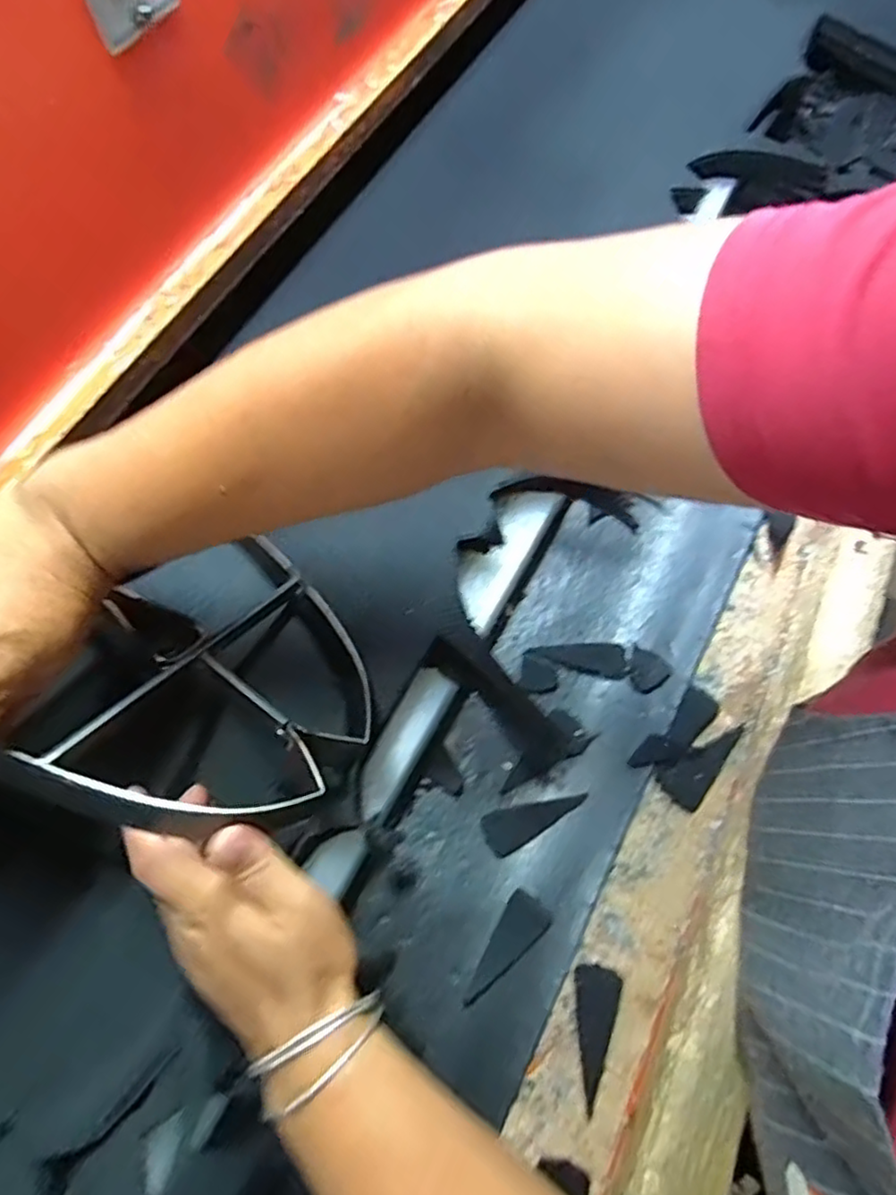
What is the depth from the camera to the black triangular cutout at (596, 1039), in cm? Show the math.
Edges: (590, 963), (590, 1118)
Real size across the line of sight ≈ 8.7 cm
Size in pixels = 1118 − 963 = 155 px
Focal length ≈ 650 px
Depth = focal length × real size / size in pixels = 650 × 8.7 / 155 = 36.5 cm
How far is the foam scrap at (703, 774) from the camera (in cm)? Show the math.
Edges: (740, 725), (686, 812)
Real size across the line of sight ≈ 6.6 cm
Size in pixels = √((740 − 686)² + (812 − 725)²) = 102 px
Depth = focal length × real size / size in pixels = 650 × 6.6 / 102 = 42.1 cm
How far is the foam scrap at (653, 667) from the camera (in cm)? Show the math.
Edges: (646, 649), (646, 694)
Real size across the line of sight ≈ 3.2 cm
Size in pixels = 694 − 649 = 45 px
Depth = focal length × real size / size in pixels = 650 × 3.2 / 45 = 46.2 cm
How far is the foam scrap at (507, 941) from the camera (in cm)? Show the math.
Edges: (525, 891), (467, 1007)
Real size across the line of sight ≈ 7.9 cm
Size in pixels = √((525 − 467)² + (1007 − 891)²) = 130 px
Depth = focal length × real size / size in pixels = 650 × 7.9 / 130 = 39.5 cm
